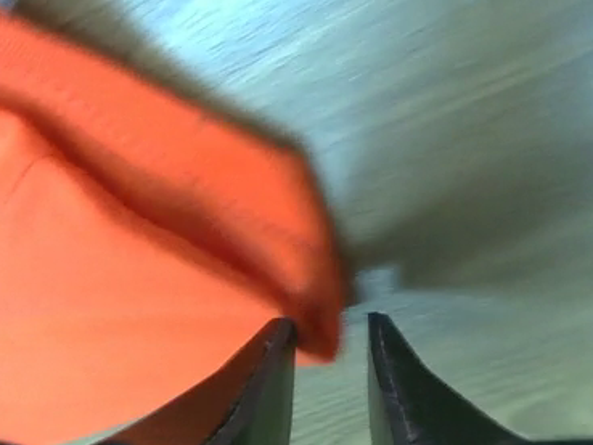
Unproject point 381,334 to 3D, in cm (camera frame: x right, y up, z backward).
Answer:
(1.7, -2.3, -12.7)

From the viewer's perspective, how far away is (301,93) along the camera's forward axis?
0.460 feet

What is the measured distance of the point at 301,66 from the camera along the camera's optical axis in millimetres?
137

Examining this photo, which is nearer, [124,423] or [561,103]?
[561,103]

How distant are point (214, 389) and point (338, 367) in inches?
3.23

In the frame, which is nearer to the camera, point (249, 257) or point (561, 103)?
point (561, 103)

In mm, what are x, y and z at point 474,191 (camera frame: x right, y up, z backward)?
(39, 7, -138)

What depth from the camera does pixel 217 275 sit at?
153mm

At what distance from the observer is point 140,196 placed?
0.501 ft

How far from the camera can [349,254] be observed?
0.513 feet

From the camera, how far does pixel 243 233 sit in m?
0.15

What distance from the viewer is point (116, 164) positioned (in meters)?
0.15

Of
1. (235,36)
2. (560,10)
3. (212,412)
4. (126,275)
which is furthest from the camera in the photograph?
(126,275)

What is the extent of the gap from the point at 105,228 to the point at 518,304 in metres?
0.10

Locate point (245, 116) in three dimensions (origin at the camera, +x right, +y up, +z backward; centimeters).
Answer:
(-1.1, 2.4, -14.7)

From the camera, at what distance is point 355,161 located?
0.14 metres

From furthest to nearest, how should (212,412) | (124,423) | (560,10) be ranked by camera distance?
(124,423), (560,10), (212,412)

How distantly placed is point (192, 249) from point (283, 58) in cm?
5.0

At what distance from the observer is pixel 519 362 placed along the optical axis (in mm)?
156

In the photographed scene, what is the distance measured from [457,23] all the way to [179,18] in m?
0.06

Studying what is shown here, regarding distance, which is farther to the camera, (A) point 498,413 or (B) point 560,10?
(A) point 498,413

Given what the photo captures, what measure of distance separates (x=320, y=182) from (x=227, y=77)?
3.1cm

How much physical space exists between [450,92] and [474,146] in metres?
0.01
